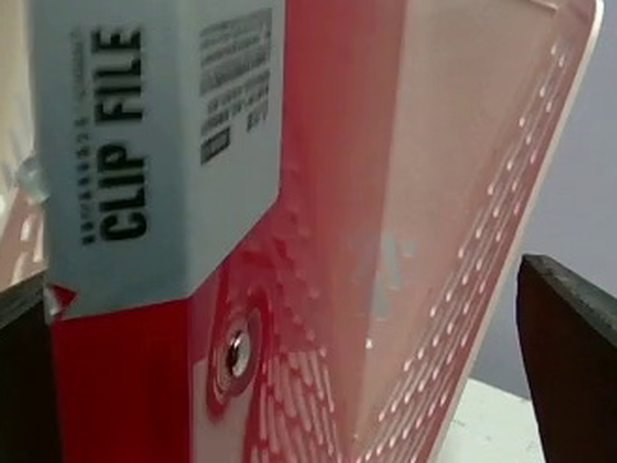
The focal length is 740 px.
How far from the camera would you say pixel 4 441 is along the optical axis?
10.8 cm

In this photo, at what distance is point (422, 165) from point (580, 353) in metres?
0.24

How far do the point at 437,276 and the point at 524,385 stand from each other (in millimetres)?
272

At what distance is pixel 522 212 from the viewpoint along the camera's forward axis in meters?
0.25

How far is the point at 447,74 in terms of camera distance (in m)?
0.32

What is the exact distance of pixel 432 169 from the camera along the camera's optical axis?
34.0 cm

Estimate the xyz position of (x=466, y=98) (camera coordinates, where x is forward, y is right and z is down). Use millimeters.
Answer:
(322, 70, -59)

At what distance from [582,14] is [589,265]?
0.31 metres

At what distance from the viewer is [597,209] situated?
521mm

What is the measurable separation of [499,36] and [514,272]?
0.27 meters

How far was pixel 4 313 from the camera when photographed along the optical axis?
0.363 ft

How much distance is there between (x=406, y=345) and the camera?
352 mm

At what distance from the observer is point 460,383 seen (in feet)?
0.80

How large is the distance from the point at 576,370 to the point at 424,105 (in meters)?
0.23

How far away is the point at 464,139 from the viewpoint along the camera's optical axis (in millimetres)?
329

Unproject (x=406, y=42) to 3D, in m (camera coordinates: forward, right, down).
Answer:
(0.321, 0.043, -0.084)

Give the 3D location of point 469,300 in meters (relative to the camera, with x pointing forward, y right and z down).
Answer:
(0.272, 0.060, 0.025)
